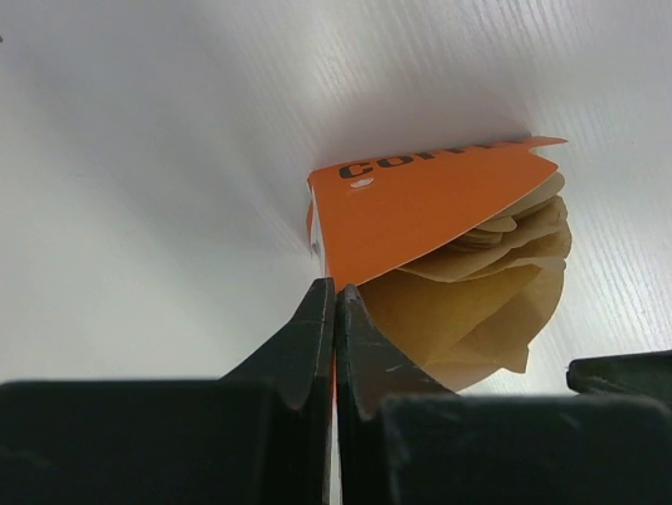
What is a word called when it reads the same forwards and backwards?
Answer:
A word that reads the same both ways is called a palindrome.
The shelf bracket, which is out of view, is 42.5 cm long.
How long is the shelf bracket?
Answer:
42.5 cm
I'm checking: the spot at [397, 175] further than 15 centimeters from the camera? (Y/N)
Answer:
Y.
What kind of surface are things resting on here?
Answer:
A pale, whitish surface with fine lines
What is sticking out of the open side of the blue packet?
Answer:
The packet is orange, not blue, and thin brown paper pieces are sticking out of it.
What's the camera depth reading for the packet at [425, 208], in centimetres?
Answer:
The packet at [425, 208] sits about 20.3 centimeters away.
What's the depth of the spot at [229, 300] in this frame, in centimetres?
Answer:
I'd say 29.2 centimeters.
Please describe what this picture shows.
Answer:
An open orange packet with dark lettering and brown papers, which look like coffee filters, lies on a pale surface in front of dark gripper fingers.
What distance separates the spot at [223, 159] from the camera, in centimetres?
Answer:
It's roughly 25.2 centimeters from the lens.
